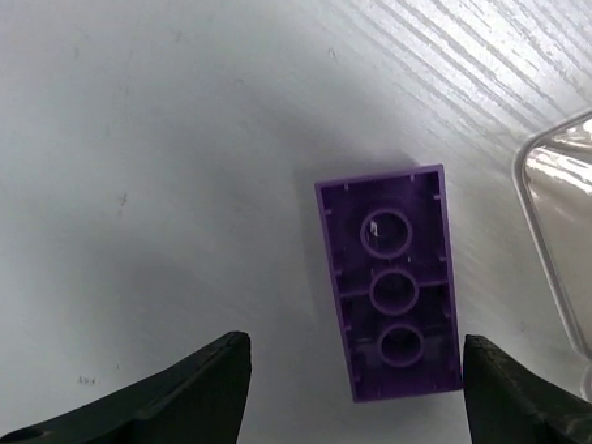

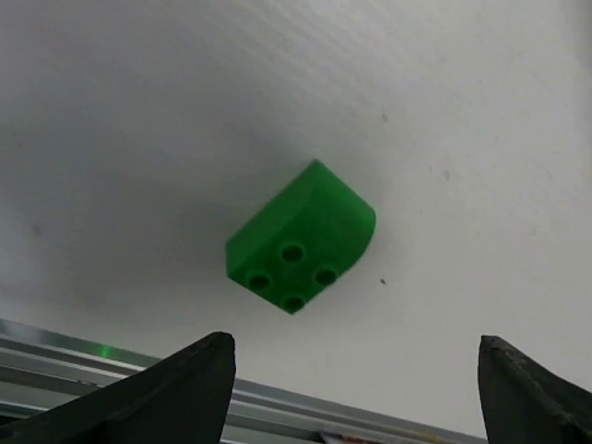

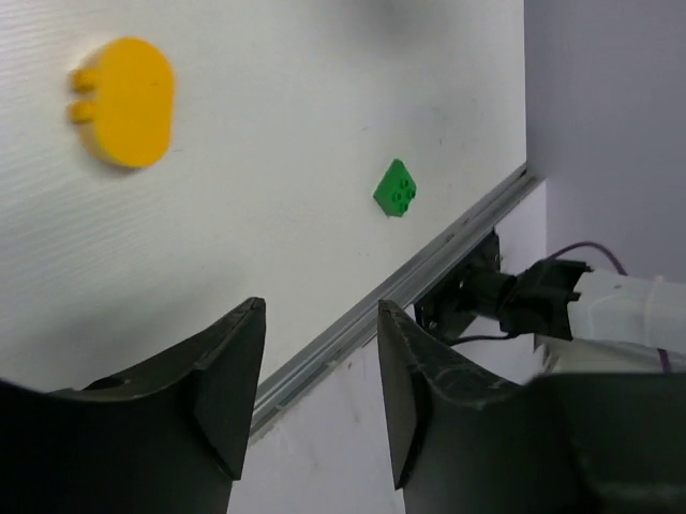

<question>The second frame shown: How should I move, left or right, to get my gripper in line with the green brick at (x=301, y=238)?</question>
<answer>left</answer>
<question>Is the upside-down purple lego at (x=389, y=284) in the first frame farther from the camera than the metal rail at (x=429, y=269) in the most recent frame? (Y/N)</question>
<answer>N</answer>
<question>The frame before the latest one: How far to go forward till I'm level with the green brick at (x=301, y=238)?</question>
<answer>~3.8 centimeters</answer>
